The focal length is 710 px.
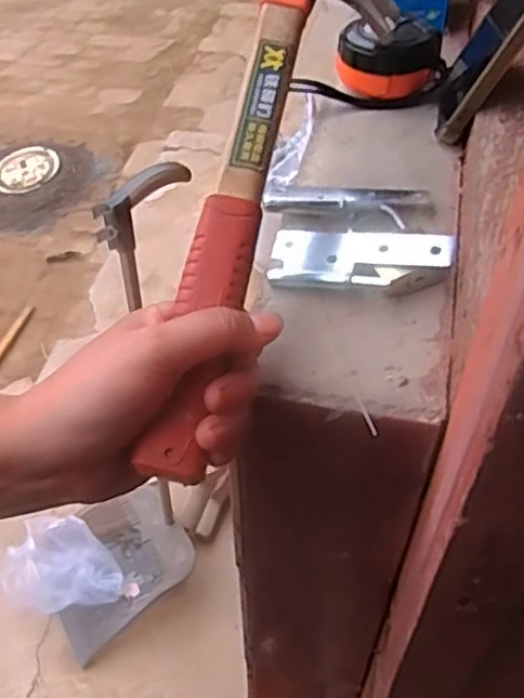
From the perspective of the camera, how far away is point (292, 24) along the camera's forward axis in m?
0.366

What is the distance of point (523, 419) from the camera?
0.204 metres

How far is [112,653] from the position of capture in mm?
1267

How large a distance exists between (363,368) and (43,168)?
2677 millimetres

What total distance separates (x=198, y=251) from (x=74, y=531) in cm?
112.0

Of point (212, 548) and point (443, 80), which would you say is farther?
point (212, 548)

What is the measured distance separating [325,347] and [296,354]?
16mm

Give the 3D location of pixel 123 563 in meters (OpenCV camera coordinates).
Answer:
(-0.271, 0.417, 1.363)

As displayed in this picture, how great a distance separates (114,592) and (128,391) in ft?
3.664

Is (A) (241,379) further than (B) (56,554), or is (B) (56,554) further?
(B) (56,554)

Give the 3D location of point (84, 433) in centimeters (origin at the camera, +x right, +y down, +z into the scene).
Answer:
(-7.2, 3.4, 28.2)

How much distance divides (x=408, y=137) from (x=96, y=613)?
1.083 metres

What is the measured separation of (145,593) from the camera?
1305 millimetres

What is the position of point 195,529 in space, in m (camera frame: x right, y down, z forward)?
(-0.133, 0.352, 1.374)

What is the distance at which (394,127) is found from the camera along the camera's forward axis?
49.5cm

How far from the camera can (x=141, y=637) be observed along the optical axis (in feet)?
4.214

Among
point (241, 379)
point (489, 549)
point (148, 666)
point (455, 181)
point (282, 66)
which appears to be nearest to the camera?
point (489, 549)

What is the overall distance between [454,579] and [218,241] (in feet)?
0.564

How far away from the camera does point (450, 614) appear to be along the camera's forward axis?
31.2cm

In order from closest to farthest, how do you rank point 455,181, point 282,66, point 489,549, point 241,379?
point 489,549 < point 241,379 < point 282,66 < point 455,181

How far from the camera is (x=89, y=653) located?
49.29 inches

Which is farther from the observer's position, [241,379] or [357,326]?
[357,326]

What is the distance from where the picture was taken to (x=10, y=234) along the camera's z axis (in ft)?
8.621
